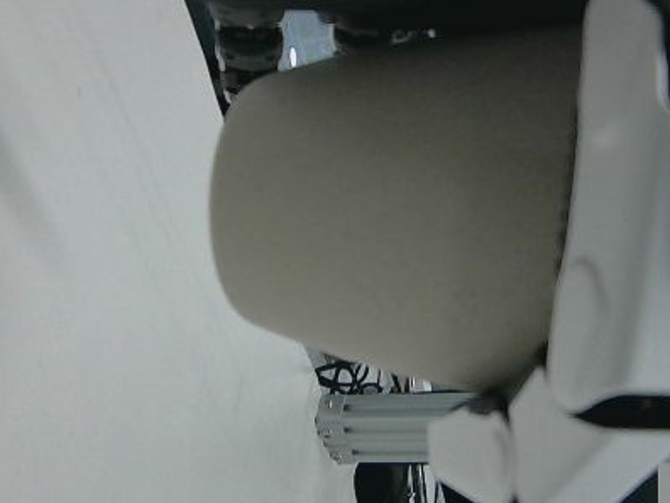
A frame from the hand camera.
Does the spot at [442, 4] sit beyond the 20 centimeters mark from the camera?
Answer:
No.
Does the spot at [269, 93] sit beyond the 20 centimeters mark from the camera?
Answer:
No.
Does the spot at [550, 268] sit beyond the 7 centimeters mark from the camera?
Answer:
Yes.
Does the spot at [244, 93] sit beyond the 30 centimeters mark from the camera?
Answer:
No.
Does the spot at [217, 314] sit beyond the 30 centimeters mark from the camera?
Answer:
Yes.
